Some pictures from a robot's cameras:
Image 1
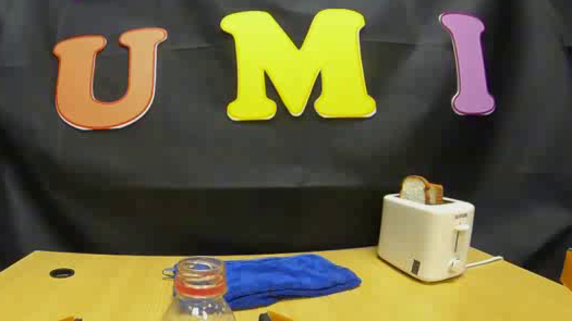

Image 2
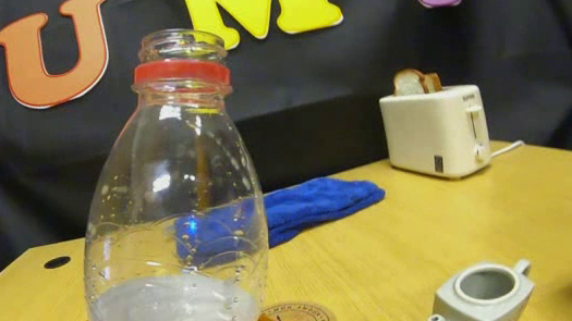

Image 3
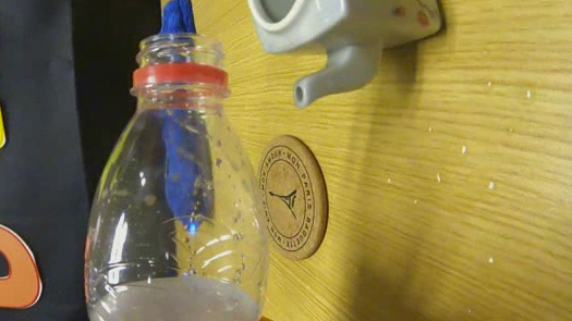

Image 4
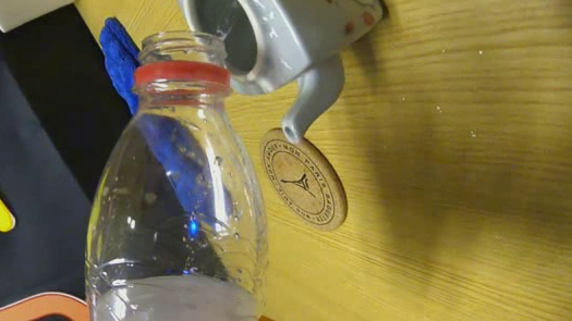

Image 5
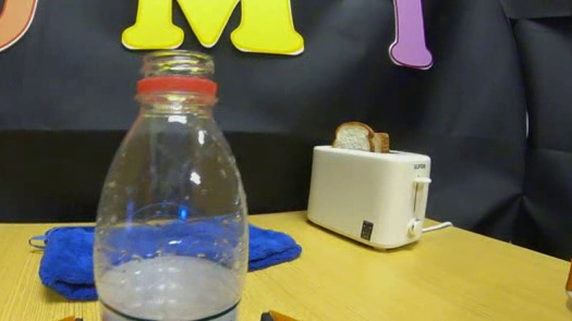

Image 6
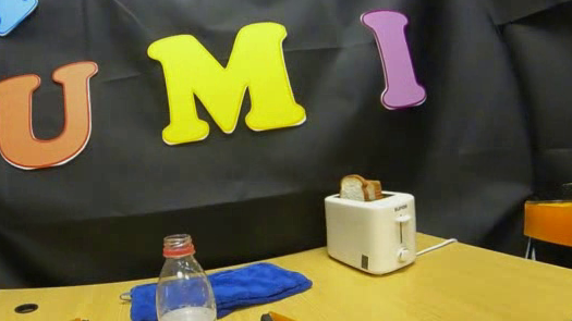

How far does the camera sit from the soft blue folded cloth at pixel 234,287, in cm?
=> 55.0 centimeters
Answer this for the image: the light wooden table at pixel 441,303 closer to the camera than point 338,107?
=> yes
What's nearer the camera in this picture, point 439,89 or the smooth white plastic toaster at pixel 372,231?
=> the smooth white plastic toaster at pixel 372,231
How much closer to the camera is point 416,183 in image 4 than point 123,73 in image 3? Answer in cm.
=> 35.9 centimeters
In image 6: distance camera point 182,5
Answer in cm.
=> 76.7 centimeters
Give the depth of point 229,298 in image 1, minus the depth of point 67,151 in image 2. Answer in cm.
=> -12.5 centimeters
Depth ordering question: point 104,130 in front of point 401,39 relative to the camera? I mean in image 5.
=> yes
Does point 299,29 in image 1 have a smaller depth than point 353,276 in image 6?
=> no
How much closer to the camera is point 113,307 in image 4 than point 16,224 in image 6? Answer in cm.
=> 52.5 centimeters
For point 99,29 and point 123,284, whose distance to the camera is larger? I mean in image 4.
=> point 99,29
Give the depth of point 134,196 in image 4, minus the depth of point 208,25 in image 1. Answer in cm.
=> -64.5 centimeters
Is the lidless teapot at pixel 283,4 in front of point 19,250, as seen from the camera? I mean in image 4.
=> yes
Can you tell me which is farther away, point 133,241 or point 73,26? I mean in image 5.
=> point 73,26
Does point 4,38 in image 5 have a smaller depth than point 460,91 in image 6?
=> yes
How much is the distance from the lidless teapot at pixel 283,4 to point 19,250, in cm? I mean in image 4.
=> 66.3 centimeters
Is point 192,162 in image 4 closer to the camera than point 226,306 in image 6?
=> yes
